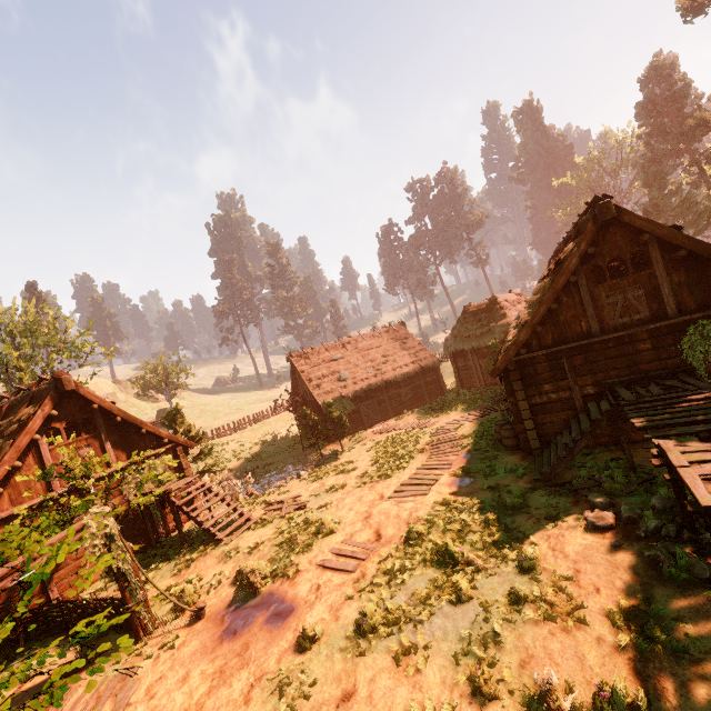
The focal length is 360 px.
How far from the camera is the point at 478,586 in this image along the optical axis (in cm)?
750

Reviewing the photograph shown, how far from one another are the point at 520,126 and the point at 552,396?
85.0 metres

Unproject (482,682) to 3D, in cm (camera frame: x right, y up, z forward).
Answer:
(198, -509, 553)

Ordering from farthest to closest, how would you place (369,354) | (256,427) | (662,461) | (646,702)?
1. (256,427)
2. (369,354)
3. (662,461)
4. (646,702)

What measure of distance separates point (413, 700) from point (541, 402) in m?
10.0

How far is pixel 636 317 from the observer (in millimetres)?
11664

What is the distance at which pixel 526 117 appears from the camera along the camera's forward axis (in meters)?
75.1

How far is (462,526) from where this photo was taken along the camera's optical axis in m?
9.58

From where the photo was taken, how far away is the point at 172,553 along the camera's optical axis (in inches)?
536

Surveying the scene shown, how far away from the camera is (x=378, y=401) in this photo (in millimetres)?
30547

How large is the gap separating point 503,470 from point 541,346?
15.4ft

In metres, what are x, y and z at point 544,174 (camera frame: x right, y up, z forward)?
(39.76, 37.90, 74.62)

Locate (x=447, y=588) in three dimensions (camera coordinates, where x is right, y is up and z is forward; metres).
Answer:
(1.97, -5.01, 7.65)

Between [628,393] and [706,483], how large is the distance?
521 cm

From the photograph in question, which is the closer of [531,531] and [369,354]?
[531,531]

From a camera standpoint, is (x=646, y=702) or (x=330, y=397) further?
(x=330, y=397)

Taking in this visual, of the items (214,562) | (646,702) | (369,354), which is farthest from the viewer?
(369,354)

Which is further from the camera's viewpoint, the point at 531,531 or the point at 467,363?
the point at 467,363

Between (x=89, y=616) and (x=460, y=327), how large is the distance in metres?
26.4

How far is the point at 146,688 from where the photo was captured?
299 inches

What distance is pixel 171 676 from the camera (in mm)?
7723

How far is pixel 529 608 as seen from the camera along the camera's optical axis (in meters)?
6.55

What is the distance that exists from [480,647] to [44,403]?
15826mm
